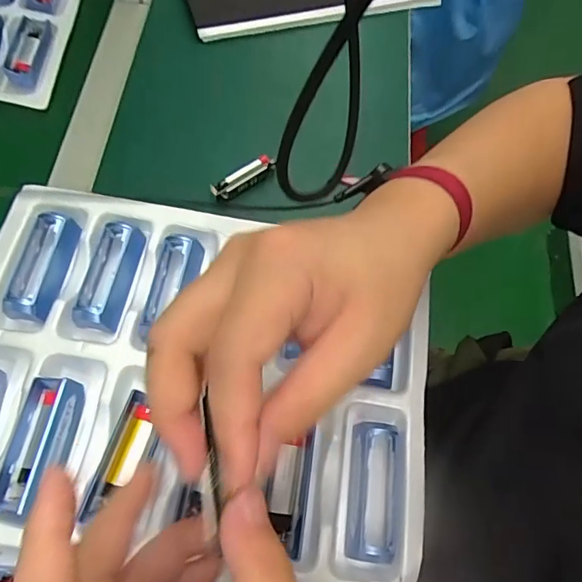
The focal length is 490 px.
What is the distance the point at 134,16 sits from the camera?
580 millimetres

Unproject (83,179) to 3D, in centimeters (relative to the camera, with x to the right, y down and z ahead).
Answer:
(-31.1, -16.7, 73.7)

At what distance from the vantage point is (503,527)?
337 mm

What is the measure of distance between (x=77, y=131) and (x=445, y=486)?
2.120 feet

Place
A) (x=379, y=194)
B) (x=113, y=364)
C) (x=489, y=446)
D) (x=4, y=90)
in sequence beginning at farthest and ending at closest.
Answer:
1. (x=4, y=90)
2. (x=489, y=446)
3. (x=113, y=364)
4. (x=379, y=194)

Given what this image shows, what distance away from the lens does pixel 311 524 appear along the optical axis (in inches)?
11.38

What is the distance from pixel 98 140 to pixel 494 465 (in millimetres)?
649

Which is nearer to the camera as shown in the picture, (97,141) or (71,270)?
(71,270)

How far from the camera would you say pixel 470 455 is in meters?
0.36

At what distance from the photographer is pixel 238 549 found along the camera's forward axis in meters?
0.17

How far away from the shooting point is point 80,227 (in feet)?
1.22

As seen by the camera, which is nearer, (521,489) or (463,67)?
(521,489)

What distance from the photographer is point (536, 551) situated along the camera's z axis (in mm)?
327

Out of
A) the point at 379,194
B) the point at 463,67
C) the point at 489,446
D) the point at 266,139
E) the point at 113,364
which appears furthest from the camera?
the point at 463,67

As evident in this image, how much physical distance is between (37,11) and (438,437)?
1.922ft

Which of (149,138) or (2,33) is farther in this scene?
(149,138)

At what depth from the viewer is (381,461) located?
30.0cm

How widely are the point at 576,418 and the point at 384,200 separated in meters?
0.22

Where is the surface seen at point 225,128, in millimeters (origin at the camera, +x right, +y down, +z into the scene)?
(-87, -216, 653)

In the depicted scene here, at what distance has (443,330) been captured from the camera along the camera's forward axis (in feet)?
2.39

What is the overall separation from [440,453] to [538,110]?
0.25 metres

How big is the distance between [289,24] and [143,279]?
37.1cm

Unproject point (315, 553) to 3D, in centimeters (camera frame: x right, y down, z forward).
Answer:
(1.4, 15.1, 28.3)
